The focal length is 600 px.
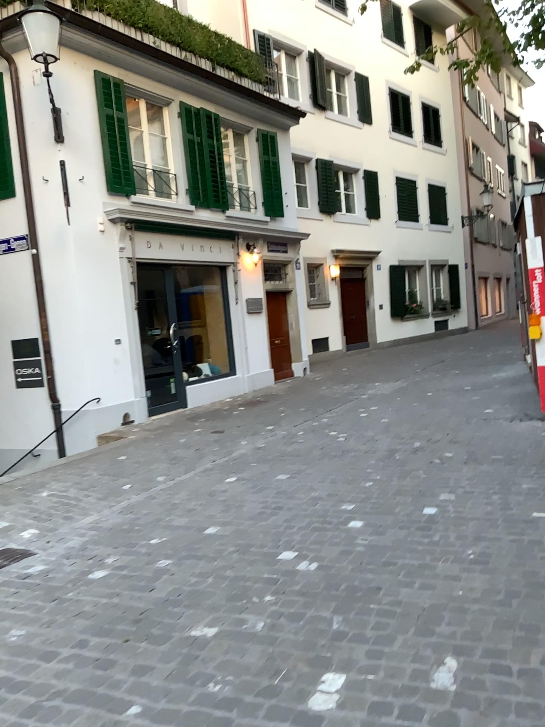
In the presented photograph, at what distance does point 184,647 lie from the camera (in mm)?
2602

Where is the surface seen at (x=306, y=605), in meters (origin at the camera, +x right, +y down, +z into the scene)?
(0.17, 1.18, 2.88)

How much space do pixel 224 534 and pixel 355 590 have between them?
4.36ft

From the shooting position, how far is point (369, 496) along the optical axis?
14.5 feet

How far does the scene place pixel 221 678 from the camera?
2.34 meters

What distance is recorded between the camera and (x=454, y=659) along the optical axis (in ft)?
7.54

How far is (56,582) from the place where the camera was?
11.7ft

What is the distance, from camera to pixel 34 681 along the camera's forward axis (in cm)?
248

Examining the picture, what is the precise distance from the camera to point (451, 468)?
15.8 ft

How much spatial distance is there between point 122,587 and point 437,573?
1703 mm

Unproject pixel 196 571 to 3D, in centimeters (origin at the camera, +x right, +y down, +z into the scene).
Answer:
(-43, 124, 348)

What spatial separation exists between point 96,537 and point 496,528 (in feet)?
8.93

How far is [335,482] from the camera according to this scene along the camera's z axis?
4891 mm

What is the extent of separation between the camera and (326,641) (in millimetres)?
2518

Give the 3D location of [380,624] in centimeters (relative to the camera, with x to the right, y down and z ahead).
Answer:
(47, 116, 261)
